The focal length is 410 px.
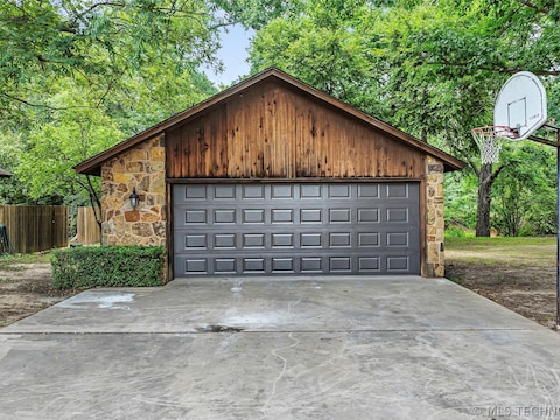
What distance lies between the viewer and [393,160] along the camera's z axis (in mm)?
8664

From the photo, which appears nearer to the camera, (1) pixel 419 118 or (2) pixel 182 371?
(2) pixel 182 371

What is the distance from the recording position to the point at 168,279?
27.7 feet

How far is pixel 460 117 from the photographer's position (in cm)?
1185

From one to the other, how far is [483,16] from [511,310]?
7.84 metres

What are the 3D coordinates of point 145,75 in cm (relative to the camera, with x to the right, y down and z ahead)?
(-406, -407, 1253)

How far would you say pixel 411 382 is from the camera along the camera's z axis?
346cm

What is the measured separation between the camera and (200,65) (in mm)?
12238

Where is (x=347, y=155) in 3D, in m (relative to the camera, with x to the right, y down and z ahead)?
(1.42, -1.14, 8.67)

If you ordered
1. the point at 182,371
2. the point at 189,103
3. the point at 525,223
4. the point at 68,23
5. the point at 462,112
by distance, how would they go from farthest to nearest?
the point at 525,223 > the point at 189,103 > the point at 462,112 > the point at 68,23 > the point at 182,371

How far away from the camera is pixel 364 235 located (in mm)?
8809

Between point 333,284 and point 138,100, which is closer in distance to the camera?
point 333,284

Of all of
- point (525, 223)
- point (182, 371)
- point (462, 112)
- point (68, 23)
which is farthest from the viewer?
point (525, 223)

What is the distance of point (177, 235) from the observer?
28.8 feet

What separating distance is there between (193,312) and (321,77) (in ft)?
31.9

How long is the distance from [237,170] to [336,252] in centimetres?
274

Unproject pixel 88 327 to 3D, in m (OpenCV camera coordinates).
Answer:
(-2.36, 1.44, 5.13)

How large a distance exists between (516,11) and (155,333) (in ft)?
31.4

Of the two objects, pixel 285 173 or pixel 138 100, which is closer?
pixel 285 173

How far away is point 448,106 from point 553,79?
2.55m

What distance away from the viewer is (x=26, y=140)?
1677cm

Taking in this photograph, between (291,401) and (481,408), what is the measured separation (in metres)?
1.40

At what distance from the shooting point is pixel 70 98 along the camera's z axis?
13.2 metres
